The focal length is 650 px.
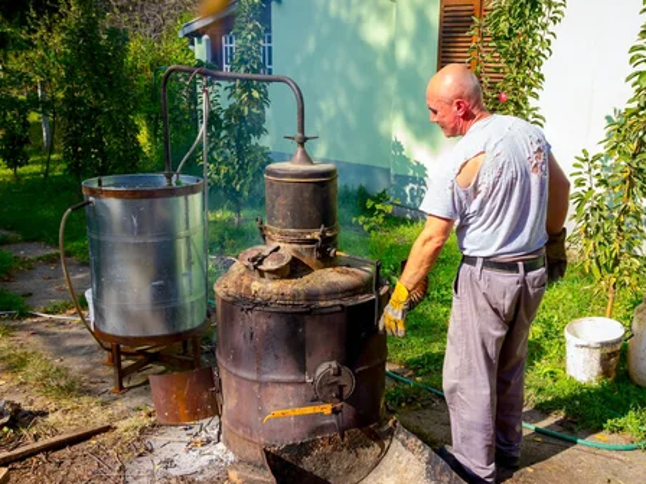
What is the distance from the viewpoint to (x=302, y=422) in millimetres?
3629

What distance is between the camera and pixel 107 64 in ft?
34.7

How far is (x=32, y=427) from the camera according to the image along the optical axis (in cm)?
447

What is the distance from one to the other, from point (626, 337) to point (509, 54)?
3277mm

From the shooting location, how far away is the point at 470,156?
10.5ft

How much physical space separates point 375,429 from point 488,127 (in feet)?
5.95

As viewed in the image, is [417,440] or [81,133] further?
[81,133]

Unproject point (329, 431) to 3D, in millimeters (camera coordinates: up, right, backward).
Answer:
(-1081, 38, -3660)

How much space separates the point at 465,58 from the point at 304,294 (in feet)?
20.3

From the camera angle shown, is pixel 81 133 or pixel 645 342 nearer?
pixel 645 342

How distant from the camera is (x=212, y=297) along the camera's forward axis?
6003 mm

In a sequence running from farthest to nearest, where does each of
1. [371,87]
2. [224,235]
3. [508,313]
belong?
[371,87] → [224,235] → [508,313]

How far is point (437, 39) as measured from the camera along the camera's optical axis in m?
9.10

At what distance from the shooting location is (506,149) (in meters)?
3.20

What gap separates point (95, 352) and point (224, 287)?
2450mm

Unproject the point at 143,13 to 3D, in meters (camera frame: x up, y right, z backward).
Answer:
(7.41, -5.80, -21.55)

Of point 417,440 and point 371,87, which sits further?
point 371,87

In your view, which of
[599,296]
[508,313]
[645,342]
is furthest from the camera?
[599,296]

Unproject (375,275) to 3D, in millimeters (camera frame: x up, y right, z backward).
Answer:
(-191, 298, -3629)

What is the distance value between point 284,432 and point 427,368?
1885 millimetres

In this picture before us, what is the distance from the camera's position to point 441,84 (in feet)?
10.9

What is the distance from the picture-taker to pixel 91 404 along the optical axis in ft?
15.7

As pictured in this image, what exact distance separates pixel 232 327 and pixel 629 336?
3376 millimetres
